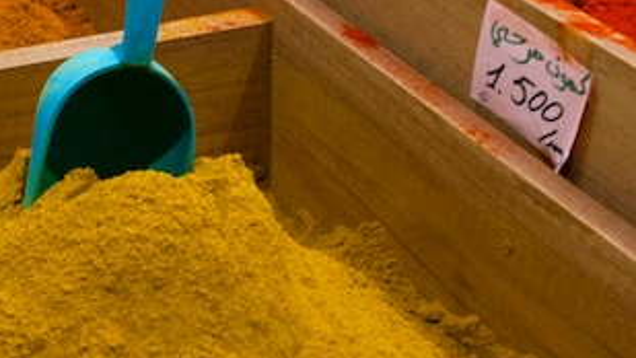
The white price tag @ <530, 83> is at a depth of 1.42m.
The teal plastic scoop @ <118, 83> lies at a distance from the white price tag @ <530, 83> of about 0.25m.
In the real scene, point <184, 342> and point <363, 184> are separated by 0.31m, point to point.
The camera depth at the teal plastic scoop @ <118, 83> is 1.42m.
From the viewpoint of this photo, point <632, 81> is 1.35m away.
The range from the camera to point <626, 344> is 1.33m.
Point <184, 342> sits 1.25m from the camera.
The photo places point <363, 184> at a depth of 1.52m.
